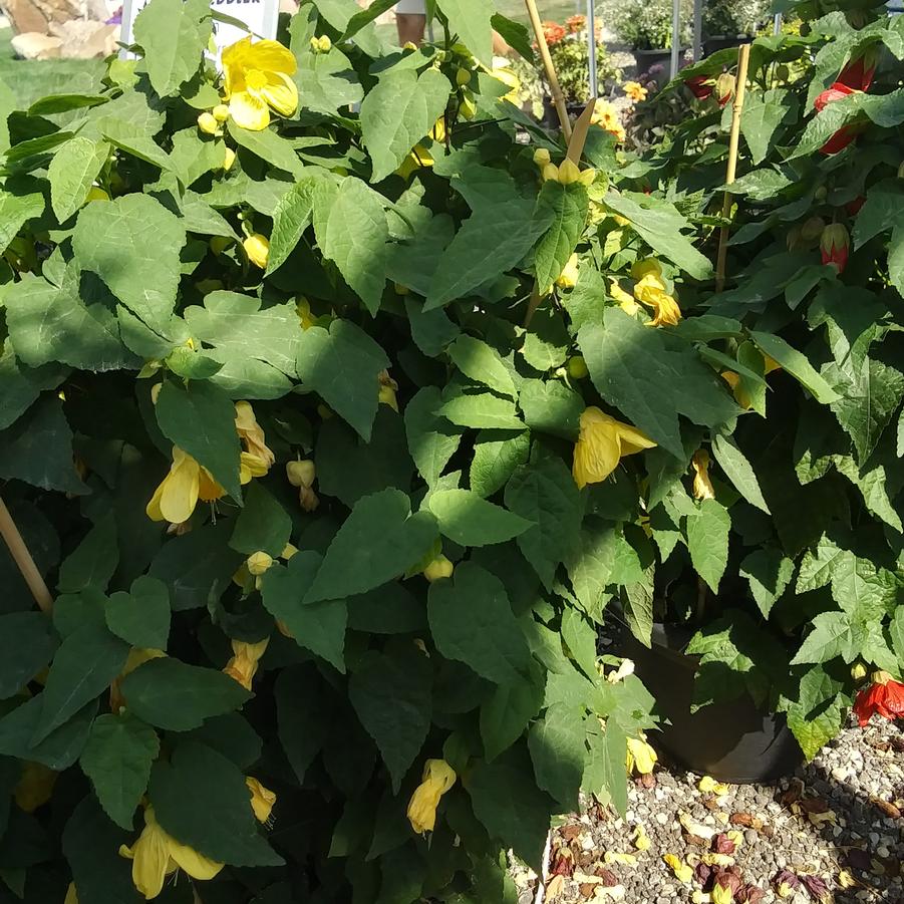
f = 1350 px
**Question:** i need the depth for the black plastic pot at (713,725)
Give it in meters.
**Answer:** 1.36 meters

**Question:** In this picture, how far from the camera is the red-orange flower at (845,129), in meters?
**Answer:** 1.00 meters

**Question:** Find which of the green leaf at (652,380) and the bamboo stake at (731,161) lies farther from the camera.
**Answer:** the bamboo stake

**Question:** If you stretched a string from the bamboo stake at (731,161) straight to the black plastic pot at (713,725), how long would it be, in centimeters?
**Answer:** 57 centimeters

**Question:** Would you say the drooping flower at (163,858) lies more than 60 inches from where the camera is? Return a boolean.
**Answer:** false

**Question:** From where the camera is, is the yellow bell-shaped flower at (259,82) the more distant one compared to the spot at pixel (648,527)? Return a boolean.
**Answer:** false

